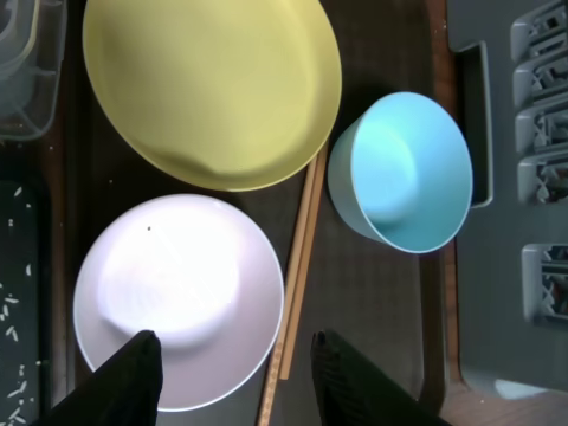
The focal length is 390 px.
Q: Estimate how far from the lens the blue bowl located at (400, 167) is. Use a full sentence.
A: The blue bowl appears at a camera distance of 331 mm.
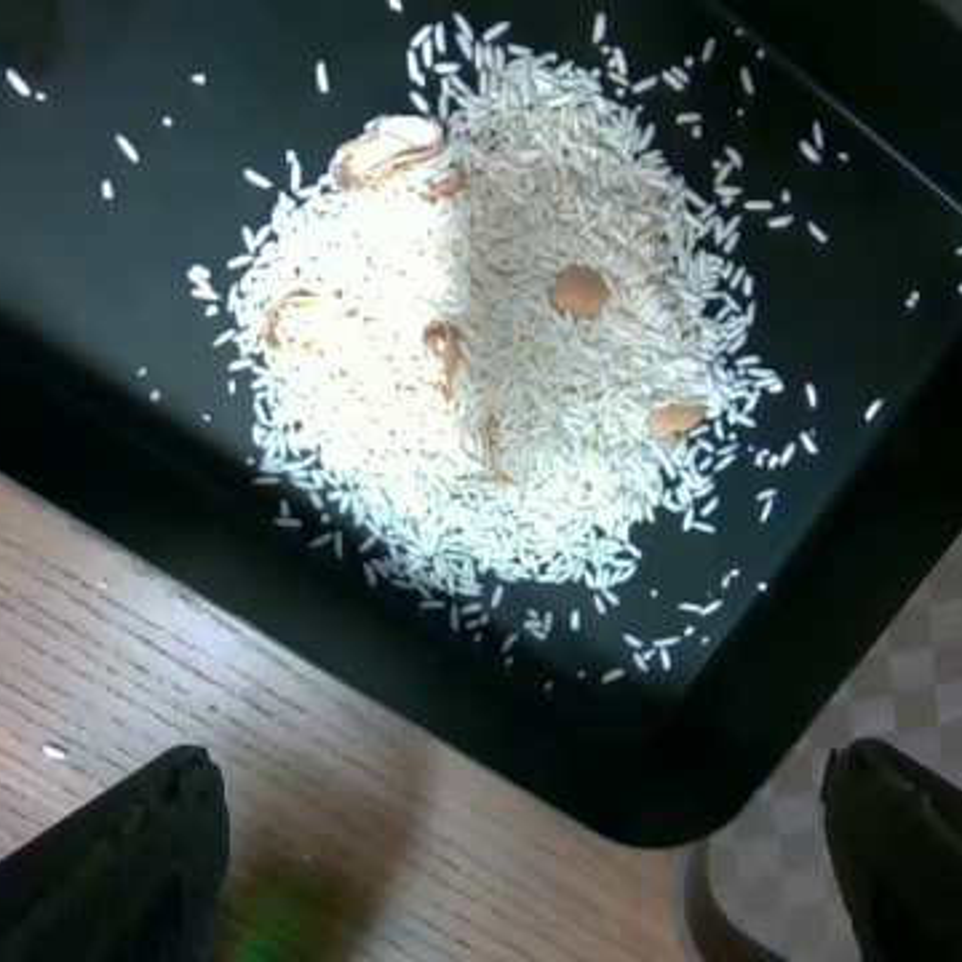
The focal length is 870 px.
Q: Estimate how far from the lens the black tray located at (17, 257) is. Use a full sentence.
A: The black tray appears at a camera distance of 205 mm.
